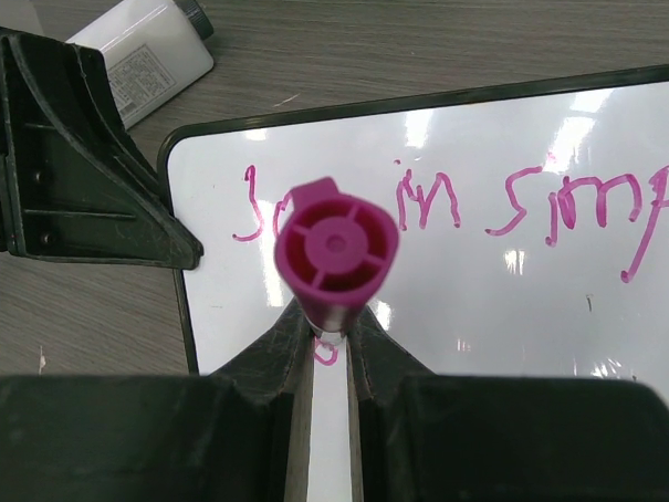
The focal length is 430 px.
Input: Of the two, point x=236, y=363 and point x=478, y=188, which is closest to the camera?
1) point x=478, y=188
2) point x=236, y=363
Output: 2
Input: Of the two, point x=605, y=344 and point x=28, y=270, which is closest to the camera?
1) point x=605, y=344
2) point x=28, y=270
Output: 1
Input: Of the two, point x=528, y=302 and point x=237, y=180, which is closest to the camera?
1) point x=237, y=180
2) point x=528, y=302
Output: 2
